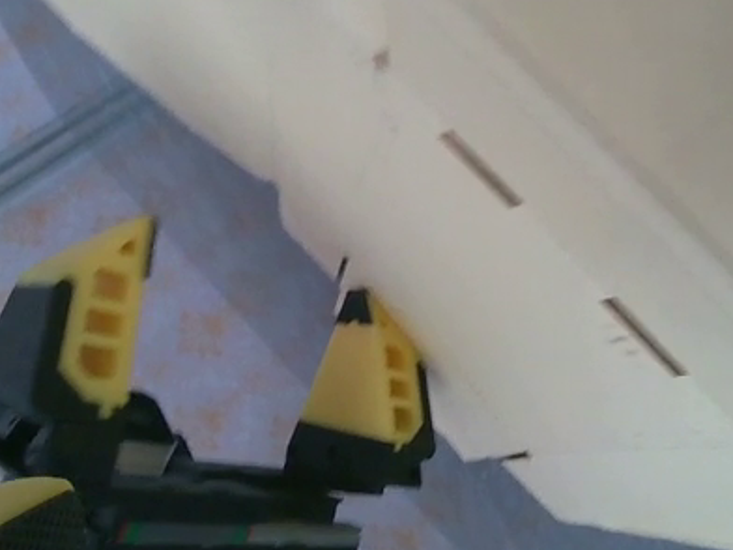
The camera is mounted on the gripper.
(1) Is the spot at (x=285, y=62) in front of the paper box at (x=621, y=72), as seen from the camera? (Y/N)
Solution: N.
(2) Farther one, the spot at (x=94, y=513) or the spot at (x=720, y=390)? Answer in a sentence.
Solution: Of the spot at (x=94, y=513) and the spot at (x=720, y=390), the more distant from the viewpoint is the spot at (x=94, y=513).
(3) Can you tell how far the spot at (x=625, y=506) is from the camera? Measure in millimeters. Answer in a sentence.
Solution: Along the camera's viewing axis, the spot at (x=625, y=506) is 230mm out.
(4) The spot at (x=468, y=28) closer than 300mm to the lens? (Y/N)
Solution: Y.
(5) Ranking the spot at (x=272, y=275) and the spot at (x=146, y=378) by distance from the camera, which comes out farther? Answer in a sentence.
Solution: Of the spot at (x=272, y=275) and the spot at (x=146, y=378), the more distant from the viewpoint is the spot at (x=146, y=378).
(6) I'd like to know the distance between the spot at (x=720, y=390) and the paper box at (x=621, y=72). Measure in millimeters. Answer in a sentence.
Solution: The real-world distance between the spot at (x=720, y=390) and the paper box at (x=621, y=72) is approximately 72mm.
